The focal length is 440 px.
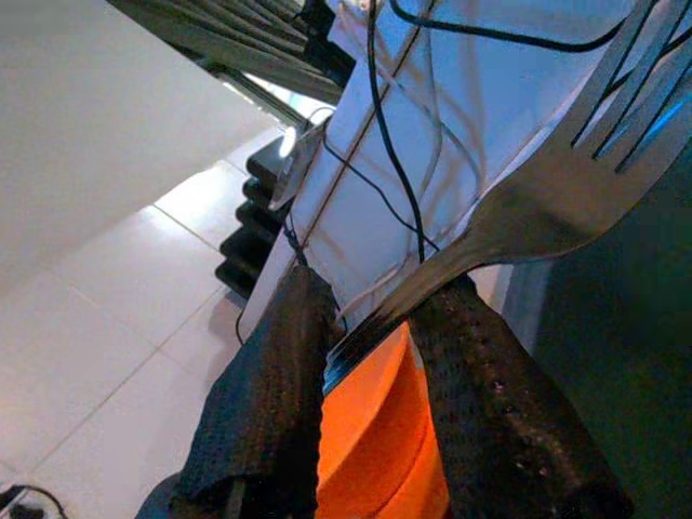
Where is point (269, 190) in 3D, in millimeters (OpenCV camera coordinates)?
(-126, -104, 725)

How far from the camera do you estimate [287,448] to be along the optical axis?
6.0 centimetres

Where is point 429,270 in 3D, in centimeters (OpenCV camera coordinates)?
(1.8, 0.4, 9.0)

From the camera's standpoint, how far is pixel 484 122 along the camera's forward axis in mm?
466

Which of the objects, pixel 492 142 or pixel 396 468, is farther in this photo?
pixel 492 142

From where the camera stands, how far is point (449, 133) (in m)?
0.485

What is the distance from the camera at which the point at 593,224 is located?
96 millimetres

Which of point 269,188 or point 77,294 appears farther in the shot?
point 77,294

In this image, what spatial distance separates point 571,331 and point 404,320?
0.245m

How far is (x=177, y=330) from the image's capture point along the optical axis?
91.5 cm

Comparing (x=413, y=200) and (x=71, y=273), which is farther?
(x=71, y=273)

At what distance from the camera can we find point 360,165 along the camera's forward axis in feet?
1.816

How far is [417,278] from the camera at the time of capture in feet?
0.297

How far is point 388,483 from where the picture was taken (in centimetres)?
29.2

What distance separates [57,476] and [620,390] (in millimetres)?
839

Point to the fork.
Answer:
[562, 184]

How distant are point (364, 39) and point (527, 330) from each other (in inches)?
12.78

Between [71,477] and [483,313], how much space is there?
88.2cm
